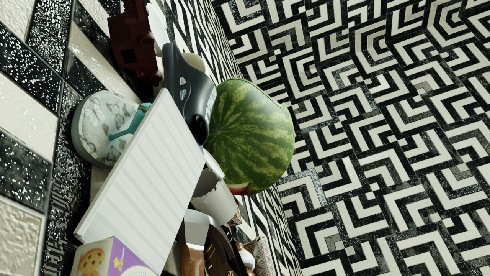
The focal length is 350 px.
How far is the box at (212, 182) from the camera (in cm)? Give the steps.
Endpoints: (204, 148), (237, 224)
Actual size ≈ 15.5 cm
Size in the image = √((237 - 204)² + (224 - 148)²) = 83 px
Distance from the camera = focal length × actual size / size in the image = 350 × 15.5 / 83 = 65.4 cm
